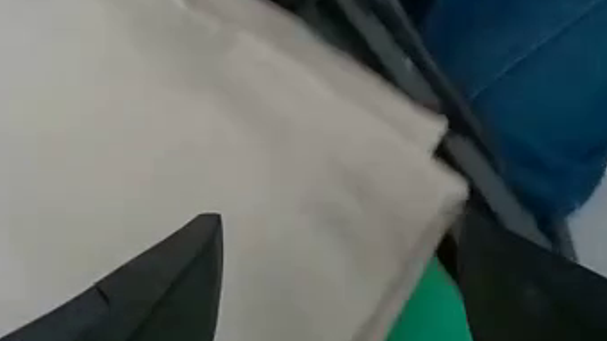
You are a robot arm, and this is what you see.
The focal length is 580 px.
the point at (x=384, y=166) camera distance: 153 millimetres.
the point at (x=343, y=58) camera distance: 165 millimetres.
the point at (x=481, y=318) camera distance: 94 millimetres.
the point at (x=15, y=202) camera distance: 153 millimetres.
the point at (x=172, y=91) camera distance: 162 millimetres.
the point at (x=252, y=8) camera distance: 167 millimetres.
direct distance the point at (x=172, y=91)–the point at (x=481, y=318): 104 millimetres.
